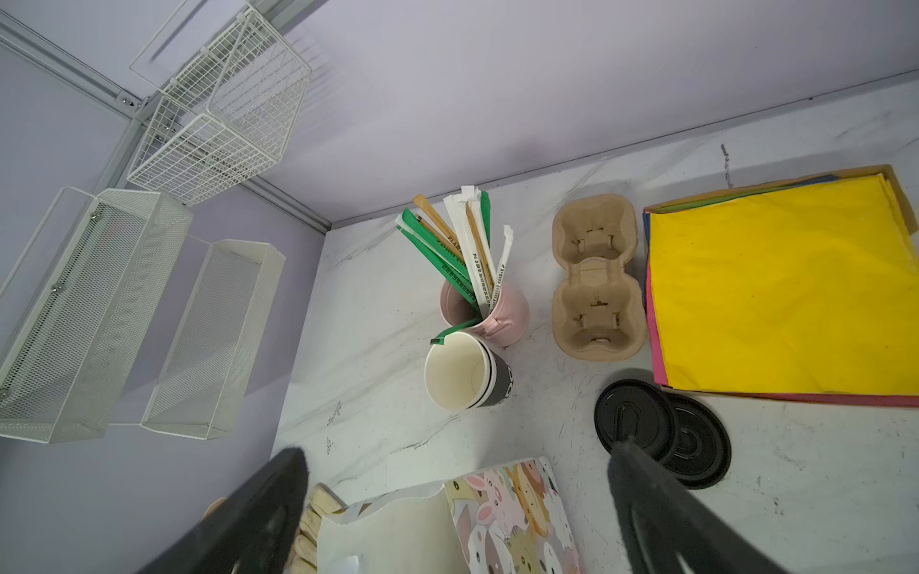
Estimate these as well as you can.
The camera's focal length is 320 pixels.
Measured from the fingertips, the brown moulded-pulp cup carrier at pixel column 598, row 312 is thirty-nine centimetres away.
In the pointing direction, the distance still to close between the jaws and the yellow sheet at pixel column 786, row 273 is twenty-three centimetres.
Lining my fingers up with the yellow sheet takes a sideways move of thirty-three centimetres to the right.
